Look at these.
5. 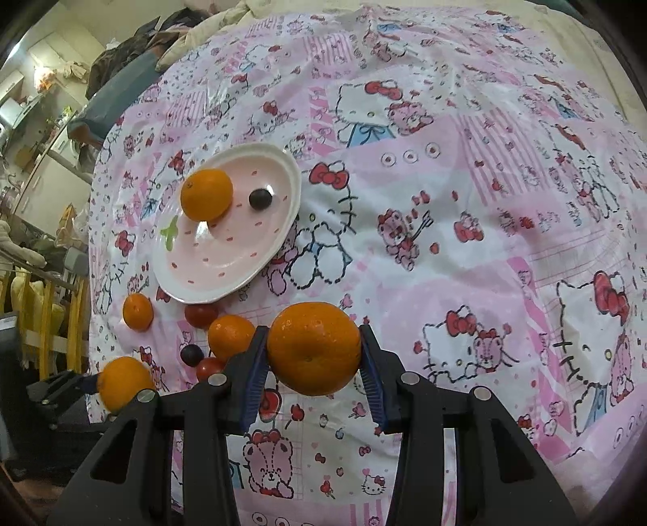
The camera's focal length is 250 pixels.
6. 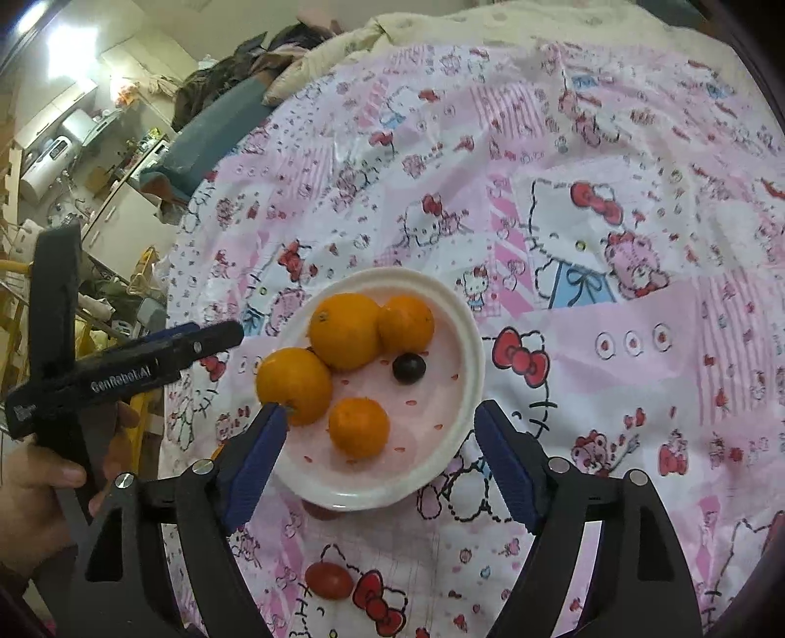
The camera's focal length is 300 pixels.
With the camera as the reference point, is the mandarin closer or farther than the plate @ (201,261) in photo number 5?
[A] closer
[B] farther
A

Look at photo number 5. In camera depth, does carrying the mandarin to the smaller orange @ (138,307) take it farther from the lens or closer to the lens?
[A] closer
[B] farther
B

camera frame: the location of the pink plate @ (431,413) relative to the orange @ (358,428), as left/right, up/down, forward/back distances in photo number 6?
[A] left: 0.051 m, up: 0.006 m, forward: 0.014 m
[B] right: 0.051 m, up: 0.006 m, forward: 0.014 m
B

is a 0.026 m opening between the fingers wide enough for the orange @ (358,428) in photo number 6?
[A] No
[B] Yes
A

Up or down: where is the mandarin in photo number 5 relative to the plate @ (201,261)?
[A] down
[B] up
A

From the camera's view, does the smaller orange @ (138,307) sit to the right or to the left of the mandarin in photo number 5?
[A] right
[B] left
B

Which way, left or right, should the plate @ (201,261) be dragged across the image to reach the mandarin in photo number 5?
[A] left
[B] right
B

